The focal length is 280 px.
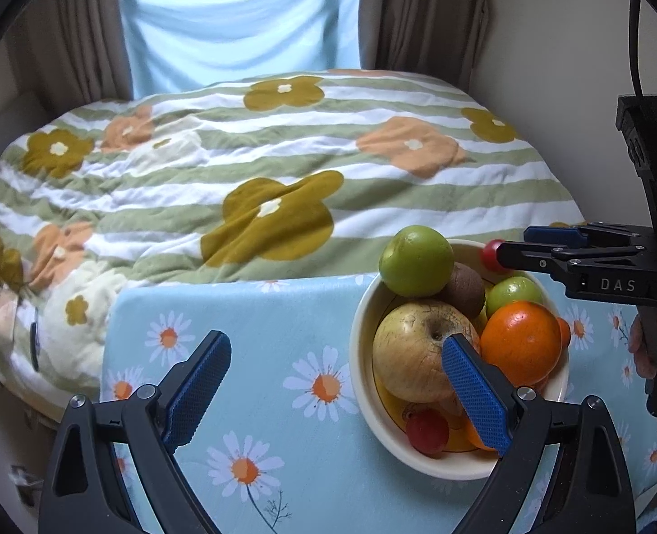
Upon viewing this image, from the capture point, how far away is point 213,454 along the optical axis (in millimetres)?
166

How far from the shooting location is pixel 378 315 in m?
0.204

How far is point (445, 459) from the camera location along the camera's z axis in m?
0.151

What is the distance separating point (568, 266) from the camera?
109 mm

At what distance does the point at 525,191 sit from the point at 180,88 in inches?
57.57

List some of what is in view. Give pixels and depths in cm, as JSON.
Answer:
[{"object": "worktop", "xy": [268, 316], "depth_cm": 23.0}, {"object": "bowl", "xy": [434, 465], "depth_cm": 14.0}]

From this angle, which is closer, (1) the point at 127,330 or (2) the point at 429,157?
(1) the point at 127,330

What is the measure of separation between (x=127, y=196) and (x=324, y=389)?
687 millimetres

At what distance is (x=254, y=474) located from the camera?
0.161m

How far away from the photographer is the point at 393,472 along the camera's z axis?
163mm

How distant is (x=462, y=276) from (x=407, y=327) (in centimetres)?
7.9

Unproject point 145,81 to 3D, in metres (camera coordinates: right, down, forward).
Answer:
(-0.903, -0.887, 0.901)

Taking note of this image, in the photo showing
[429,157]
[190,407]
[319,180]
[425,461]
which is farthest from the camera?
[429,157]

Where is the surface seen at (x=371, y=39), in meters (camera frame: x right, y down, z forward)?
(0.181, -1.008, 0.913)

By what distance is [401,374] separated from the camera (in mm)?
149

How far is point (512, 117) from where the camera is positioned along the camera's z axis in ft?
2.769

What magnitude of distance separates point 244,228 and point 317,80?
0.641 metres

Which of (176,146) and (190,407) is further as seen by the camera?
(176,146)
